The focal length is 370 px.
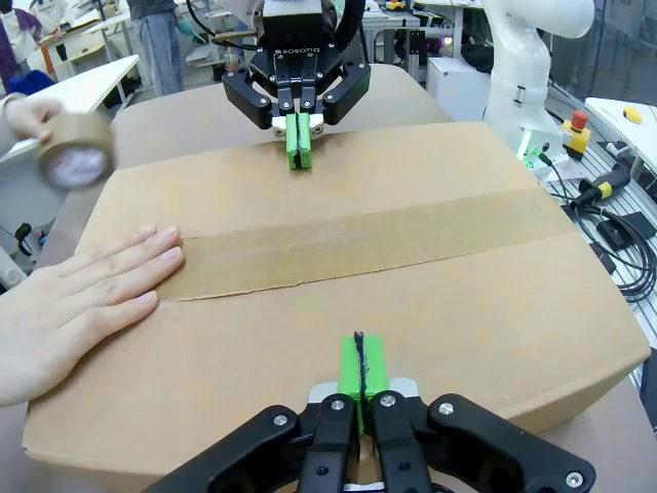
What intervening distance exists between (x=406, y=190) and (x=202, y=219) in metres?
0.138

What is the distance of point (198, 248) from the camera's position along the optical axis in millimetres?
220

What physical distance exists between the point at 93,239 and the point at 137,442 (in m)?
0.157

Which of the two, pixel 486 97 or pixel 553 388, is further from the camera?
pixel 486 97

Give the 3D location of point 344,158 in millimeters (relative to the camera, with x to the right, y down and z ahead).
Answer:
(14, -69, 275)

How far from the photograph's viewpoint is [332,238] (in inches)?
8.58

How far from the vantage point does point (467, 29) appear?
83.30 inches

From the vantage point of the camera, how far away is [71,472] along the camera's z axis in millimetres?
135

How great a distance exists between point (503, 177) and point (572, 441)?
0.208 metres

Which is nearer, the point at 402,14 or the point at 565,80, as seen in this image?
the point at 402,14

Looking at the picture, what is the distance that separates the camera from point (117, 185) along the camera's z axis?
0.902 feet

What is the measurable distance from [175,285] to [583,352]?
22.5cm

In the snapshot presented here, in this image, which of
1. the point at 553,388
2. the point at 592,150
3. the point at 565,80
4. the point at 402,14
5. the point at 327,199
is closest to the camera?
the point at 553,388

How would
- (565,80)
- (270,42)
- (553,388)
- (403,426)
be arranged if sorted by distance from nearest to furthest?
(403,426) < (553,388) < (270,42) < (565,80)

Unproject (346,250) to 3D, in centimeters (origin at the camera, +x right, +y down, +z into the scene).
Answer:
(1.2, 0.0, 21.1)

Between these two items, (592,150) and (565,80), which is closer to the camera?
(592,150)

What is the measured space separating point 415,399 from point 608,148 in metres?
1.278

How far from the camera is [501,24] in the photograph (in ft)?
1.687

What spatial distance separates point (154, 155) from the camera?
50.7 centimetres

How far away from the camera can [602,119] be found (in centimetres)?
72.9

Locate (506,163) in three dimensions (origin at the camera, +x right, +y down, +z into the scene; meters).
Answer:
(0.142, -0.068, 0.264)

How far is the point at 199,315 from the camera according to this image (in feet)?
0.610

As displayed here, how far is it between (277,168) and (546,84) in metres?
0.569
